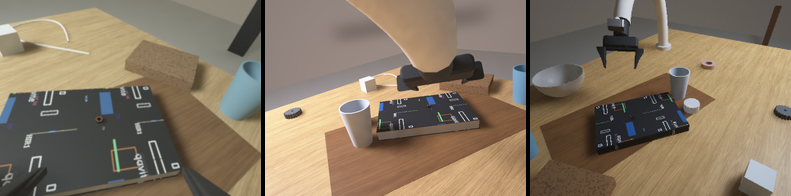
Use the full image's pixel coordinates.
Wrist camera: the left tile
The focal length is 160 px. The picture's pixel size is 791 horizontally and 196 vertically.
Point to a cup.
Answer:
(248,90)

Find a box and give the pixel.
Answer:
[163, 64]

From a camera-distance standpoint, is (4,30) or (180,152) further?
(4,30)

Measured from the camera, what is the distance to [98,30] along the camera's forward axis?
1.719ft

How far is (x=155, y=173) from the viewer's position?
20.1 centimetres

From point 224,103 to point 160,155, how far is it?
188 millimetres

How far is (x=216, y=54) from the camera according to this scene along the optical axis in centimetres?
251.6

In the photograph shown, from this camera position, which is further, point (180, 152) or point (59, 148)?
point (180, 152)

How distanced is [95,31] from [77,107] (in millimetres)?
343

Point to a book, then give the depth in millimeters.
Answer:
[82, 141], 220 millimeters

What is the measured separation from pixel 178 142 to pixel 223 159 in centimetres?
7.4

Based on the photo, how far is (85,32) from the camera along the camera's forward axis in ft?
1.65

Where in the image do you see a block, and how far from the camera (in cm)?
[6,40], 35.9 cm

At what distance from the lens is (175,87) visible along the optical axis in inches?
14.23

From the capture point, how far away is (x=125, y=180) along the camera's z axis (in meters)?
0.19

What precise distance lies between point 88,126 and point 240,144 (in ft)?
0.85

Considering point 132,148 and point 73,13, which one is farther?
point 73,13

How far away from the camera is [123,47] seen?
0.47 m

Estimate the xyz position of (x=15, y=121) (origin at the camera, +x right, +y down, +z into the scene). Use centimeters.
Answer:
(-16.6, 3.4, 23.0)

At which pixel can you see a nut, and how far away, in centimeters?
(98, 118), 24.7 centimeters

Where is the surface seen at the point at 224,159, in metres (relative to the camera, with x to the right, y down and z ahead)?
(0.150, 0.098, 0.251)

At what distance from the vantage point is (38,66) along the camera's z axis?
364 mm
